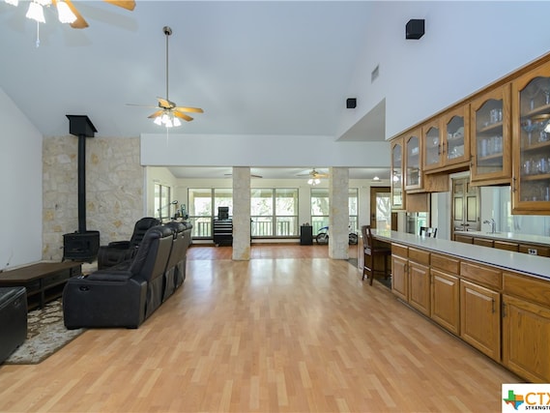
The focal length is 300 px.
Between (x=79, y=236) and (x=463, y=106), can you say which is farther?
(x=79, y=236)

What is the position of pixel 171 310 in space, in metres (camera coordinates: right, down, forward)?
(-1.27, 1.28, 3.74)

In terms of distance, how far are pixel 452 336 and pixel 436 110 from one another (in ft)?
7.60

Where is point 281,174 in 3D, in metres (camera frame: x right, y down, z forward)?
(0.23, -1.06, 10.13)

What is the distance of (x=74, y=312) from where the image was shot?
10.3 feet

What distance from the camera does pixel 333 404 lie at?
1.94 m

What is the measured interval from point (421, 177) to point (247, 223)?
4438 millimetres

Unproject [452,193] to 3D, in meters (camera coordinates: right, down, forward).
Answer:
(4.33, -0.31, 7.35)

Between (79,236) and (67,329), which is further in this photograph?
(79,236)

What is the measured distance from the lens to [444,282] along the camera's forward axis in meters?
2.95

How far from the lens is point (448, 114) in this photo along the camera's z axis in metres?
3.15

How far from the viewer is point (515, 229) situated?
5.90m

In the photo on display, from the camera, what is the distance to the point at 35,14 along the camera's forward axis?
2.52 metres

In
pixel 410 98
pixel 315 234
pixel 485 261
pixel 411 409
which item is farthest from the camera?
pixel 315 234

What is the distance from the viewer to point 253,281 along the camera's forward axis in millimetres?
5188

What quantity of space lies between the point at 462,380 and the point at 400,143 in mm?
2954

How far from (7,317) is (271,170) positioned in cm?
776

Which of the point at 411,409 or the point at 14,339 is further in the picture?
the point at 14,339

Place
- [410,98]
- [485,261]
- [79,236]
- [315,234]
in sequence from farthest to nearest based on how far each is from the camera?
[315,234], [79,236], [410,98], [485,261]

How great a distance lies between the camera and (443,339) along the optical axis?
9.43 ft

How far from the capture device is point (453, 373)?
2.29 metres

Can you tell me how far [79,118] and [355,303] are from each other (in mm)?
6546

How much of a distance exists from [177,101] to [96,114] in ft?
6.01
